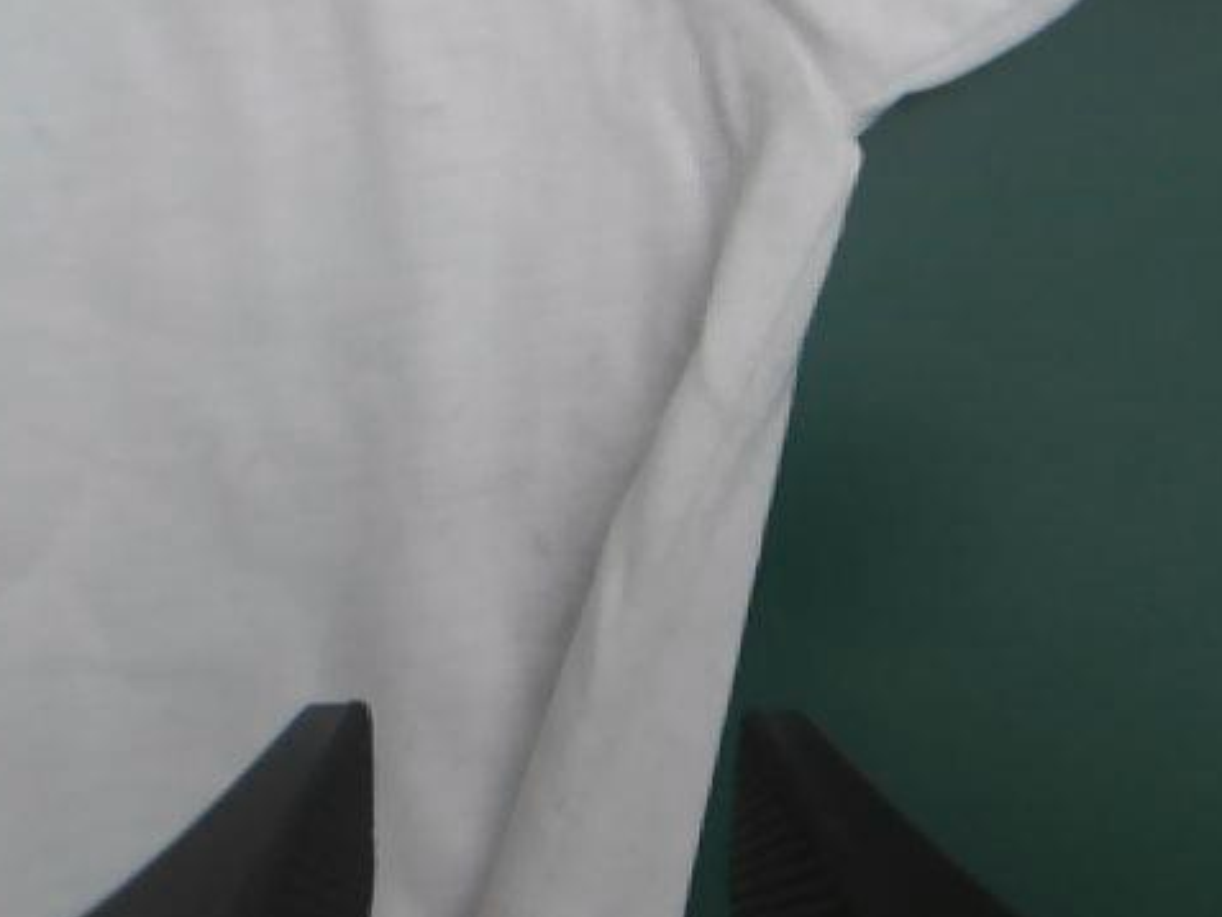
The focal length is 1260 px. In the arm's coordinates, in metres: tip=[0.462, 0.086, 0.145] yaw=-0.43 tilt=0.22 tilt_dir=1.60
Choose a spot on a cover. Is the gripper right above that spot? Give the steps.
Cover: at (311, 423)
Spot straight below the gripper: (589, 617)
Offset right in the picture ≈ -0.041 m
Offset up in the picture ≈ 0.027 m
Picture right, in the arm's axes = (cos(yaw), sin(yaw)) = (cos(-0.43), sin(-0.43)) = (0.909, -0.417)
Picture up, in the arm's axes = (-sin(yaw), cos(yaw)) = (0.417, 0.909)
Move = offset right × picture right + offset up × picture up = -0.041 × (0.909, -0.417) + 0.027 × (0.417, 0.909) = (-0.026, 0.042) m
New position = tip + move = (0.462, 0.086) + (-0.026, 0.042) = (0.436, 0.128) m
Distance to move = √((-0.026)² + 0.042²) = 0.049 m
Lined up (within 0.02 m)? 0.049 ≥ 0.02, so no
